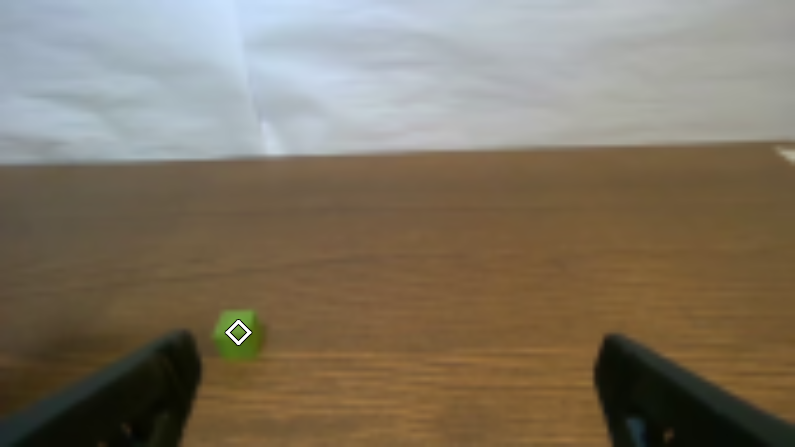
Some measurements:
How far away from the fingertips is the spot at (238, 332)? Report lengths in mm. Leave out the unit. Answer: 244
